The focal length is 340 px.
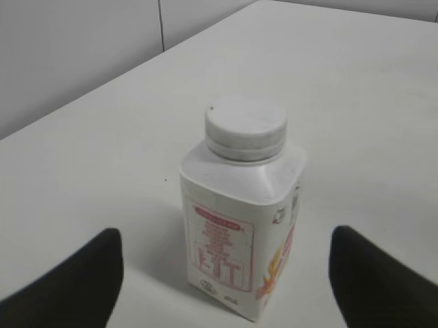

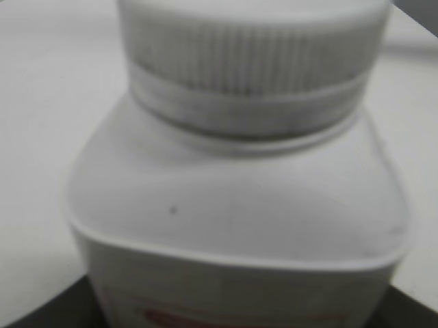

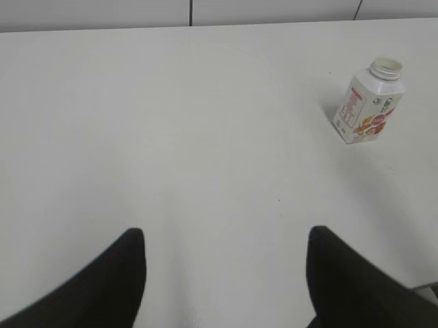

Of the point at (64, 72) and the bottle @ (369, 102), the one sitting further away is the point at (64, 72).
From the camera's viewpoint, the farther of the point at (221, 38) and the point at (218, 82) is the point at (221, 38).
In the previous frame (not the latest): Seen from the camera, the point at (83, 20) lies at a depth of 15 in.
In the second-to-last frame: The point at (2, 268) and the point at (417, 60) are 14 in apart.
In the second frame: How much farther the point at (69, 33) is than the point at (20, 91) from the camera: 4 in.
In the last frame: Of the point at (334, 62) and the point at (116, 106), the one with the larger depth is the point at (334, 62).
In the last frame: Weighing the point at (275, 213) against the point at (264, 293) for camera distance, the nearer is the point at (264, 293).
